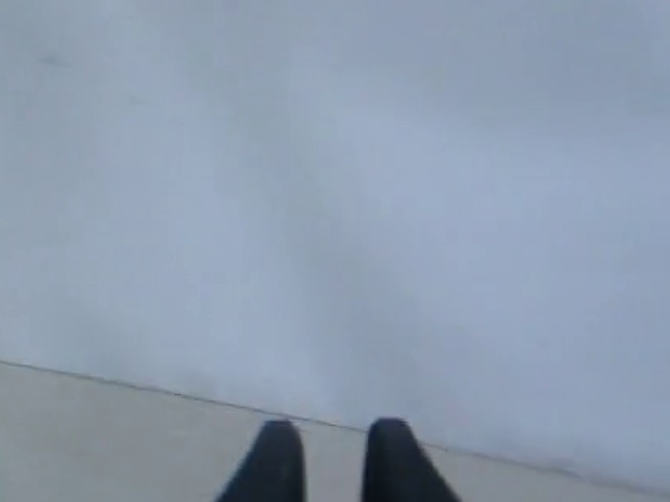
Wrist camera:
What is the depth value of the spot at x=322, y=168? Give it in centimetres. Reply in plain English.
Seen from the camera, the spot at x=322, y=168 lies at a depth of 46.9 cm.

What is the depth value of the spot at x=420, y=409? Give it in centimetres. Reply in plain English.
Seen from the camera, the spot at x=420, y=409 lies at a depth of 55.8 cm.

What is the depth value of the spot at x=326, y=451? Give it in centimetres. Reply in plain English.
Seen from the camera, the spot at x=326, y=451 lies at a depth of 59.1 cm.

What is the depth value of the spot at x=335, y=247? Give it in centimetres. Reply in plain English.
Seen from the camera, the spot at x=335, y=247 lies at a depth of 50.5 cm.

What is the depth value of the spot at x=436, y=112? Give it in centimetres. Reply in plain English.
Seen from the camera, the spot at x=436, y=112 lies at a depth of 40.5 cm.

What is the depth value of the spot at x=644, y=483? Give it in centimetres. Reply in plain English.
Seen from the camera, the spot at x=644, y=483 lies at a depth of 47.1 cm.

